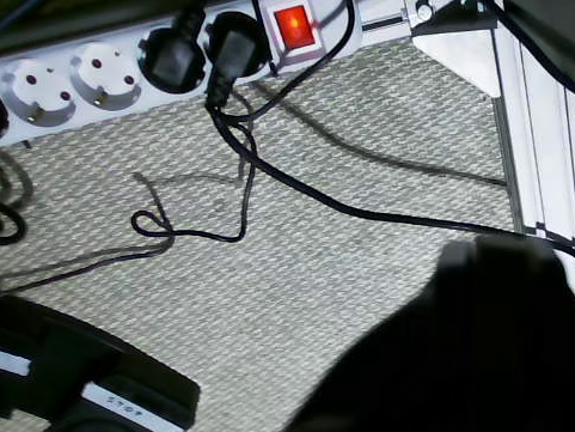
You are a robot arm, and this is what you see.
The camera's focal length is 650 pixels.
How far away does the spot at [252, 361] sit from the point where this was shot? about 0.689 metres
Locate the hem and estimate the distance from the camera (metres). hem not found
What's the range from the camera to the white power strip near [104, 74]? about 0.487 metres
